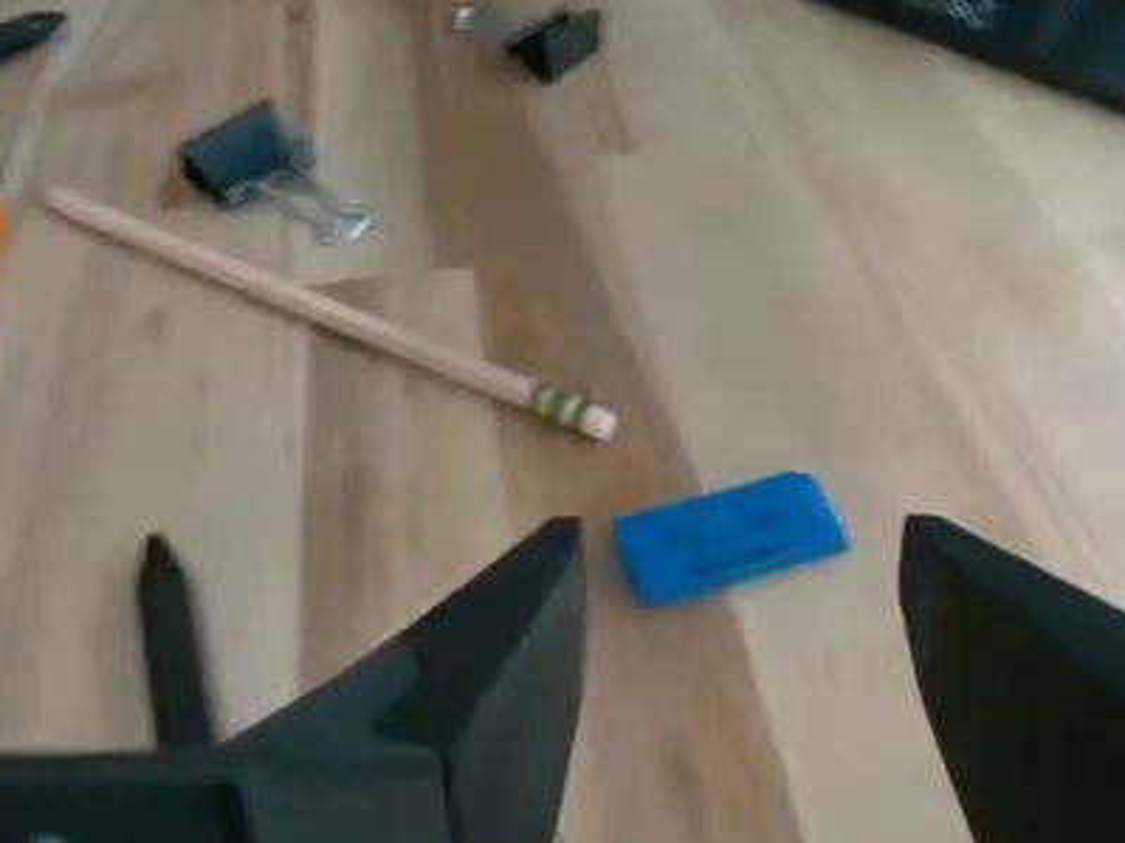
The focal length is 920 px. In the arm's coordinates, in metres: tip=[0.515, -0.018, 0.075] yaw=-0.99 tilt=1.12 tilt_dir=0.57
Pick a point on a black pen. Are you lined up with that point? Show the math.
Black pen: pixel (12, 38)
Going straight down, the gripper lands at: (721, 794)
Offset right in the image ≈ -0.229 m
Offset up in the image ≈ 0.232 m
Image right, in the arm's axes = (cos(yaw), sin(yaw)) = (cos(-0.99), sin(-0.99)) = (0.549, -0.836)
Image up, in the arm's axes = (-sin(yaw), cos(yaw)) = (0.836, 0.549)
Move = offset right × image right + offset up × image up = -0.229 × (0.549, -0.836) + 0.232 × (0.836, 0.549) = (0.068, 0.319) m
New position = tip + move = (0.515, -0.018) + (0.068, 0.319) = (0.583, 0.301) m
Distance to move = √(0.068² + 0.319²) = 0.326 m
Lined up (within 0.02 m)? 0.326 ≥ 0.02, so no
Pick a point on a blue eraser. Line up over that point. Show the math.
Blue eraser: pixel (706, 542)
Going straight down, the gripper lands at: (721, 794)
Offset right in the image ≈ -0.001 m
Offset up in the image ≈ 0.049 m
Image right, in the arm's axes = (cos(yaw), sin(yaw)) = (cos(-0.99), sin(-0.99)) = (0.549, -0.836)
Image up, in the arm's axes = (-sin(yaw), cos(yaw)) = (0.836, 0.549)
Move = offset right × image right + offset up × image up = -0.001 × (0.549, -0.836) + 0.049 × (0.836, 0.549) = (0.040, 0.028) m
New position = tip + move = (0.515, -0.018) + (0.040, 0.028) = (0.555, 0.010) m
Distance to move = √(0.040² + 0.028²) = 0.049 m
Lined up before the move (within 0.02 m)? 0.049 ≥ 0.02, so no
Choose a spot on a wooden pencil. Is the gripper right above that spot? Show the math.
Wooden pencil: pixel (551, 401)
Going straight down, the gripper lands at: (721, 794)
Offset right in the image ≈ -0.037 m
Offset up in the image ≈ 0.085 m
Image right, in the arm's axes = (cos(yaw), sin(yaw)) = (cos(-0.99), sin(-0.99)) = (0.549, -0.836)
Image up, in the arm's axes = (-sin(yaw), cos(yaw)) = (0.836, 0.549)
Move = offset right × image right + offset up × image up = -0.037 × (0.549, -0.836) + 0.085 × (0.836, 0.549) = (0.051, 0.078) m
New position = tip + move = (0.515, -0.018) + (0.051, 0.078) = (0.566, 0.060) m
Distance to move = √(0.051² + 0.078²) = 0.093 m
Lined up (within 0.02 m)? 0.093 ≥ 0.02, so no
